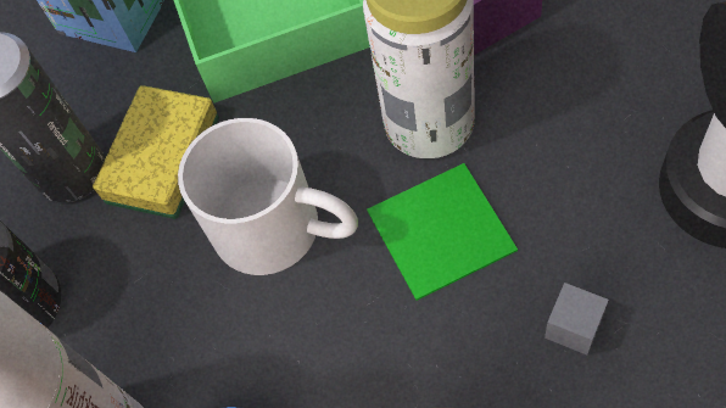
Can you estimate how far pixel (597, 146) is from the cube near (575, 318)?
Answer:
5.7 inches.
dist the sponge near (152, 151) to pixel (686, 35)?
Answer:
15.6 inches.
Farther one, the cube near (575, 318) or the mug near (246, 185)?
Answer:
The mug.
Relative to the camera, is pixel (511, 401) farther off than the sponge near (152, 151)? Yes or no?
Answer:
No.
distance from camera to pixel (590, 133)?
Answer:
25.5 inches.
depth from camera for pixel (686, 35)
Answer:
26.6 inches.
